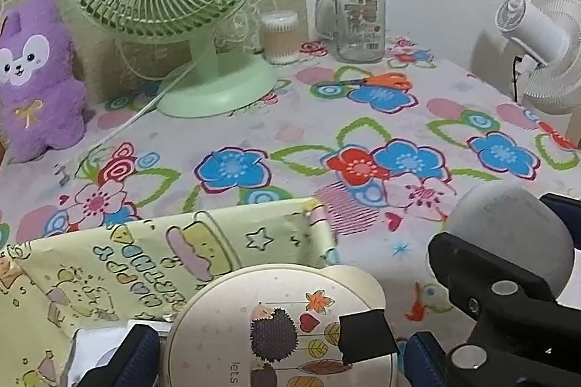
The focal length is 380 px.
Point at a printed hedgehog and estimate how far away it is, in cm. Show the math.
Pixel: (270, 329)
Edge pixels: (250, 333), (297, 333)
Apparent span = 297 − 250 = 47 px
Real span ≈ 1.5 cm
Depth = focal length × real span / apparent span = 380 × 1.5 / 47 = 12.1 cm
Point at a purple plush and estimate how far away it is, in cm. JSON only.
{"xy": [34, 84], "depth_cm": 38.6}
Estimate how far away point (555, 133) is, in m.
0.369
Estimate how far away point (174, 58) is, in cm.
54.1
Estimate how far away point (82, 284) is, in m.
0.206
